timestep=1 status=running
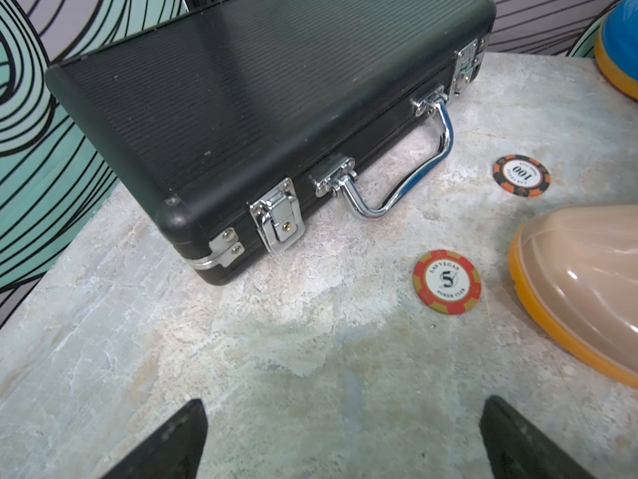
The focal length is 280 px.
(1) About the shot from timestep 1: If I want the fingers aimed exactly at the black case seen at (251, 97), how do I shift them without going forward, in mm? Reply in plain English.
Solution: Depth aside, aligning with the black case seen at (251, 97) needs a move of 59 millimeters left and 85 millimeters up.
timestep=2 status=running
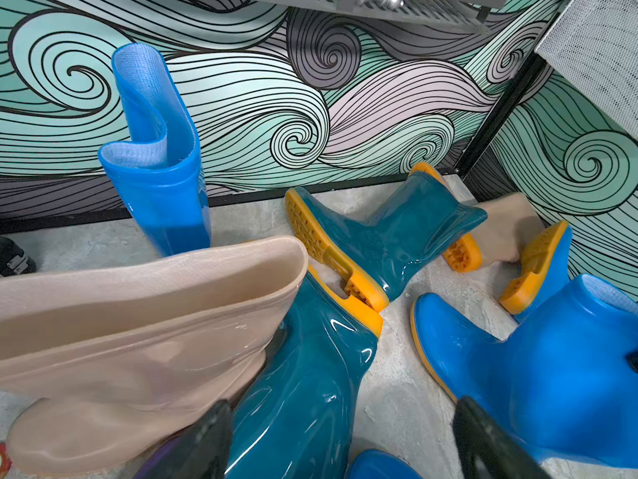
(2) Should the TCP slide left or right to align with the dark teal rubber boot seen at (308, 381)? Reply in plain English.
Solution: Horizontally, the dark teal rubber boot seen at (308, 381) is offset from the gripper to the left.
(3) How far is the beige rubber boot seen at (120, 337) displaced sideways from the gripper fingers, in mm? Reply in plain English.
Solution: I need to move sideways to line up with the beige rubber boot seen at (120, 337), and the move is 106 millimeters left.
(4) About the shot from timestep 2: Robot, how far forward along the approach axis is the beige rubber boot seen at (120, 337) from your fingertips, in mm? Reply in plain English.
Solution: The gripper's remaining advance to be level with the beige rubber boot seen at (120, 337) is 39 millimeters.
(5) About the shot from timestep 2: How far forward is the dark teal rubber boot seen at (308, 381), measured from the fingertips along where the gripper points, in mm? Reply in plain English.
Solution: The dark teal rubber boot seen at (308, 381) lies ahead of the gripper tips, along the gripper axis, by 163 millimeters.
